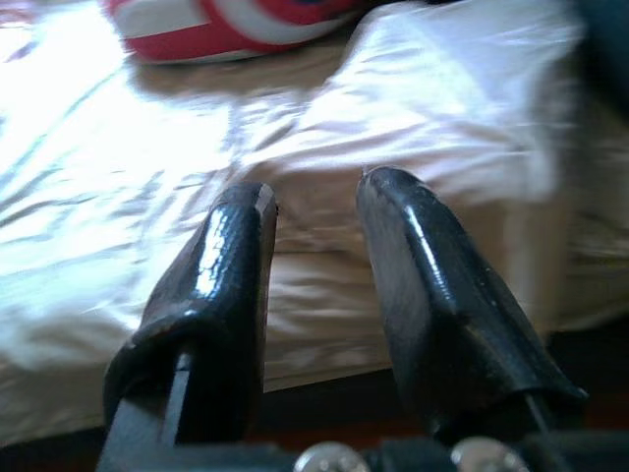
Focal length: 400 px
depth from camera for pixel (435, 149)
Approx. 43.2 cm.
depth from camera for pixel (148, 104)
Approx. 80.5 cm.
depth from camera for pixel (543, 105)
Approx. 44.5 cm.
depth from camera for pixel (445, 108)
Approx. 47.7 cm.
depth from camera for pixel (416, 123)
Approx. 47.0 cm.
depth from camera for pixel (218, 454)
Approx. 5.3 cm.
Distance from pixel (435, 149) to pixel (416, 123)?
Approx. 5.5 cm.
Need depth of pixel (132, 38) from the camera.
Approx. 87.8 cm.
